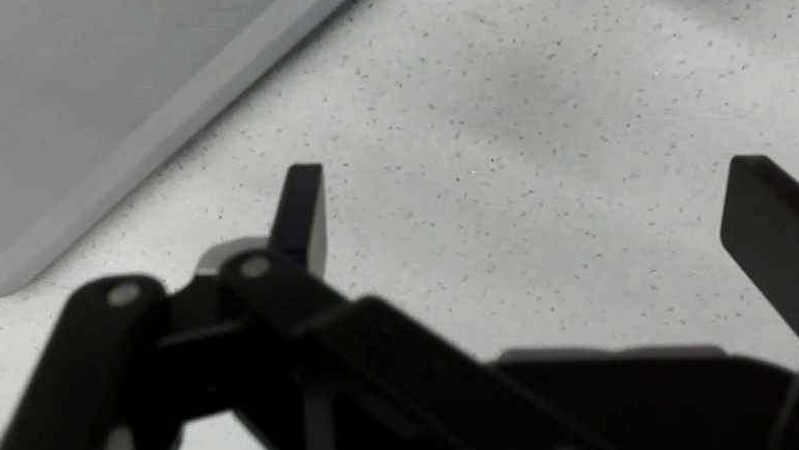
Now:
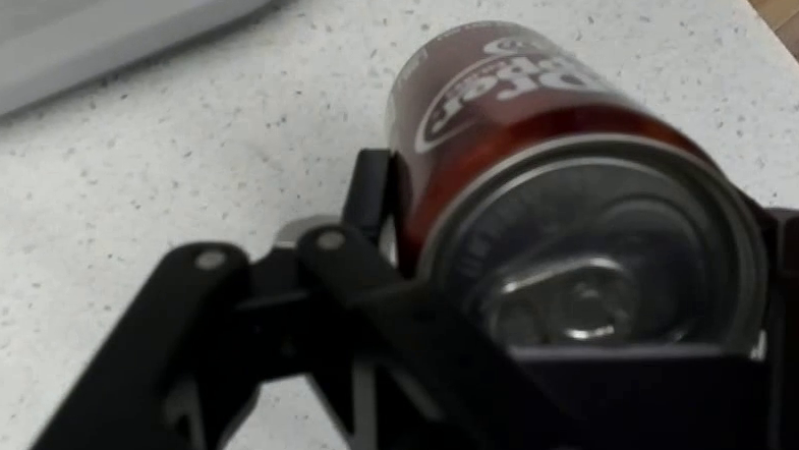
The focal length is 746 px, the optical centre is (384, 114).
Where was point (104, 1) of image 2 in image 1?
out of view
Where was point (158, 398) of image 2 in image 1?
on the gripper
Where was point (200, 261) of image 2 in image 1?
on the gripper
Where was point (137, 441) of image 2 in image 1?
on the gripper
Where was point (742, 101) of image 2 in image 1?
out of view
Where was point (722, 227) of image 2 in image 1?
on the gripper
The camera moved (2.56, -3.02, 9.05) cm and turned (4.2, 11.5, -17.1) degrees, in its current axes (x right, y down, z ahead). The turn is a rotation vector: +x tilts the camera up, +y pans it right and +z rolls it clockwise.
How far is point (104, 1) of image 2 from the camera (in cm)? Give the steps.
Match in image 1: out of view, so can't triangulate
Depth by eye ≈ 25.0 cm
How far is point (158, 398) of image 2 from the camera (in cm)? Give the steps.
Match in image 1: it moves with the camera, so can't triangulate
Depth by eye ≈ 8.8 cm
